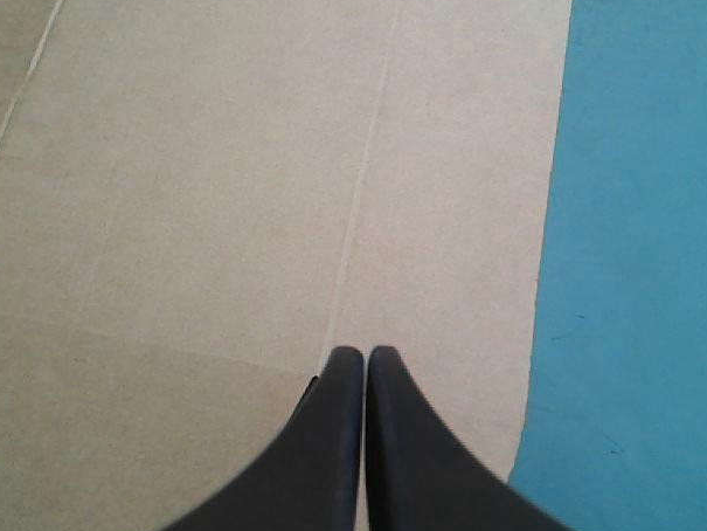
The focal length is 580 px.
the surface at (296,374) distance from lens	281 millimetres
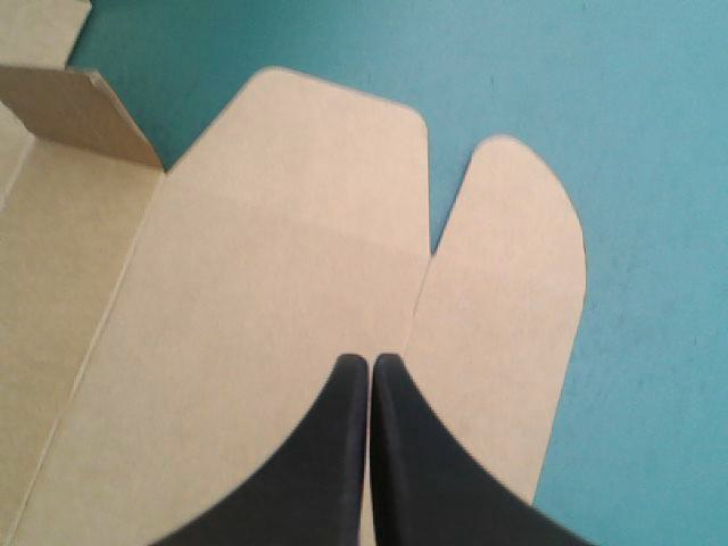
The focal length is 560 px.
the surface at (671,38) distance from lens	404 millimetres
